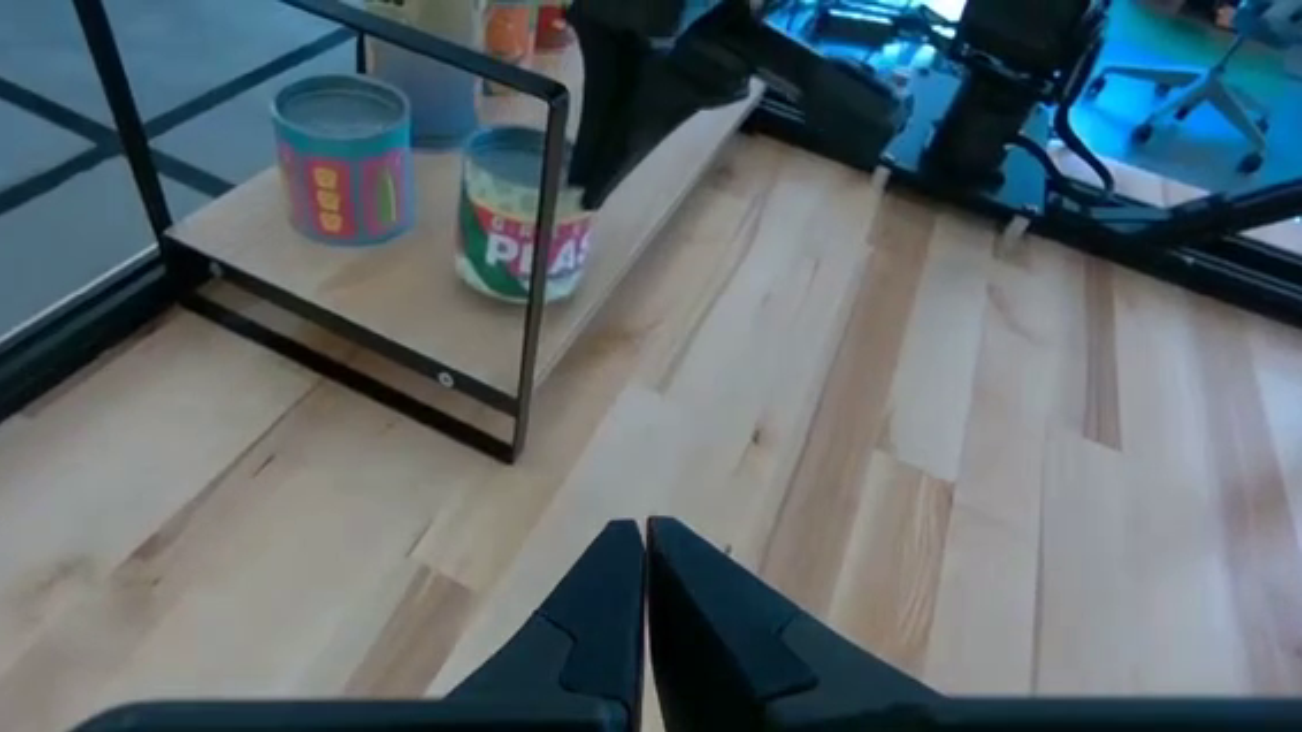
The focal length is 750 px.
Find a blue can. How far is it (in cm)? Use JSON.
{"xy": [341, 157], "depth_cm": 33.6}
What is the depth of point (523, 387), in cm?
31.6
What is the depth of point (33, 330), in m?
0.34
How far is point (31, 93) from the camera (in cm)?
202.9
